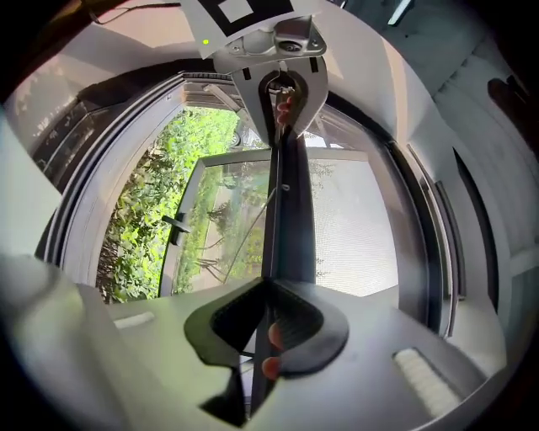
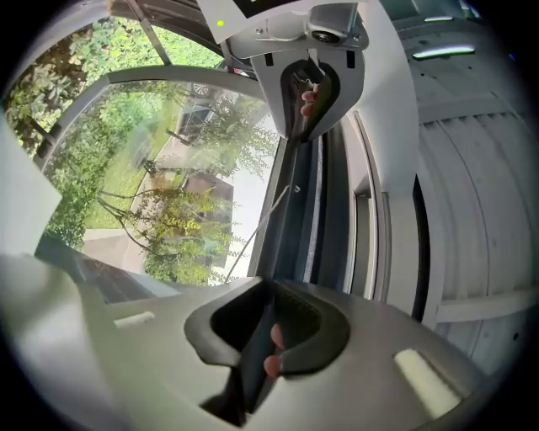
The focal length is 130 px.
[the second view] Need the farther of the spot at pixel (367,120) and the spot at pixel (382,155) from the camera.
the spot at pixel (382,155)
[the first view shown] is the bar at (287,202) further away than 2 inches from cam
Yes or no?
yes
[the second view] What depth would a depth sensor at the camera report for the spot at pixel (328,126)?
4.4 inches
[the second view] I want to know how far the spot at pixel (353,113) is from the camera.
11.3 inches
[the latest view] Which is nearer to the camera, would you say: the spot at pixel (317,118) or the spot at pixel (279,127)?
the spot at pixel (317,118)
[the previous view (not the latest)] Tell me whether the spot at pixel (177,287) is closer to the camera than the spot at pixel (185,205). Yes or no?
yes
